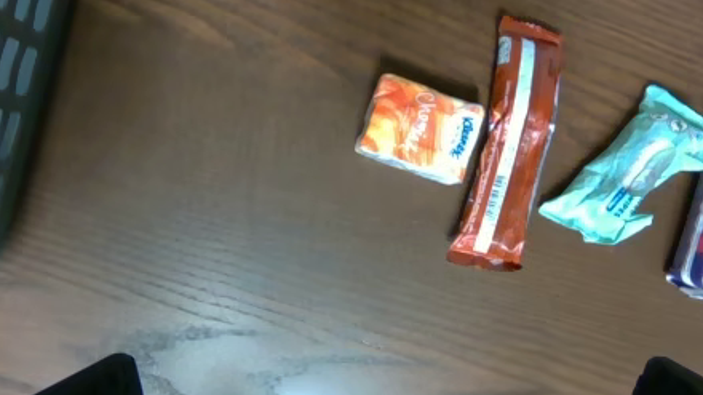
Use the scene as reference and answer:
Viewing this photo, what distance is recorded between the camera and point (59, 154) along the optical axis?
1.148 feet

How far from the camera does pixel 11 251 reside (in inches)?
13.79

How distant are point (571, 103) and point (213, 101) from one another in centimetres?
25.2

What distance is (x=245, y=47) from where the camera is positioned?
0.354m

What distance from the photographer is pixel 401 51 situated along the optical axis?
36.0 centimetres

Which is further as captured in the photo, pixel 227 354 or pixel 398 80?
pixel 227 354

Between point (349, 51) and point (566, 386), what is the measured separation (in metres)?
0.292

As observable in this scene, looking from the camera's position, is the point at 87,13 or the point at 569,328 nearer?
the point at 87,13

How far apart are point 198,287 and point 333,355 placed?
10.4 cm

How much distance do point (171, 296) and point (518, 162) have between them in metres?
0.250

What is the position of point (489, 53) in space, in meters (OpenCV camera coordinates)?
(0.099, -0.102, 0.364)

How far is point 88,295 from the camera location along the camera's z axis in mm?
355

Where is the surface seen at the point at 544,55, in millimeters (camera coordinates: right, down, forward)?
(131, -96, 344)

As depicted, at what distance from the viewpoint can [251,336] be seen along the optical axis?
362 mm

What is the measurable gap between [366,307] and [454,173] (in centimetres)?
11.3

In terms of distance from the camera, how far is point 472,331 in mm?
371

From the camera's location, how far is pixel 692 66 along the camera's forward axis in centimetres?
37.3

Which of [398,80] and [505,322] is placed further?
[505,322]

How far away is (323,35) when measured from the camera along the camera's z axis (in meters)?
0.357

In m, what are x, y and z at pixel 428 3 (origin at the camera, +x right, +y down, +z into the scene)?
(0.054, -0.135, 0.360)
